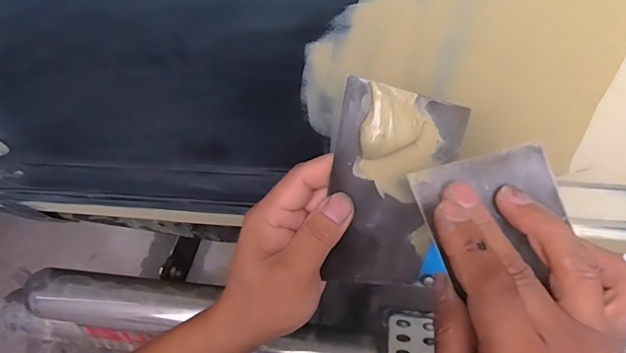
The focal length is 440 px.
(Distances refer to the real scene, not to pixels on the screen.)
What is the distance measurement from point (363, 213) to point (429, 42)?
0.12 meters

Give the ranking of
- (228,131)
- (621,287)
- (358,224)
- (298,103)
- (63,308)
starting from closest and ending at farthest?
1. (621,287)
2. (358,224)
3. (298,103)
4. (228,131)
5. (63,308)

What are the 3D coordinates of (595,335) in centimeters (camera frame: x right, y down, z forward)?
(12.6, 7.1, 20.1)

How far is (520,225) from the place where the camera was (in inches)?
8.84

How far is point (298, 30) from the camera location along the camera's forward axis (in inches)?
11.60

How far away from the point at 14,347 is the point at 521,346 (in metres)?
1.20

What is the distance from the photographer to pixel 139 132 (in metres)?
0.36

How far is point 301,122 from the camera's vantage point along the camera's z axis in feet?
1.15

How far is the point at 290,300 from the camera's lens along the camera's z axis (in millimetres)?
251

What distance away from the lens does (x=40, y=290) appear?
1.870ft

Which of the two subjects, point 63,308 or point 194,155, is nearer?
point 194,155

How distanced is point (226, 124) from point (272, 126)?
39 millimetres

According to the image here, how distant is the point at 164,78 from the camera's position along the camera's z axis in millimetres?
330

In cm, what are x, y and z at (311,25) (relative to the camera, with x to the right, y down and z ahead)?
(-0.2, -9.7, 29.2)

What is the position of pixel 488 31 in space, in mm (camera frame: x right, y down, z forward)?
(106, -88, 284)

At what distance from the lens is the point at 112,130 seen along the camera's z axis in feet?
1.20

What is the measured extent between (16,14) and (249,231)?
9.28 inches

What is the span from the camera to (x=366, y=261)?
29.2 centimetres

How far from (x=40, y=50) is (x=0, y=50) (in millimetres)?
31

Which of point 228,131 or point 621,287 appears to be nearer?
point 621,287

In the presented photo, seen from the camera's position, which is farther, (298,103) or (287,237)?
(298,103)

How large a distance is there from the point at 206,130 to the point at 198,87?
0.148 feet

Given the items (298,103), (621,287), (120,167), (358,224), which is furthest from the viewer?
(120,167)
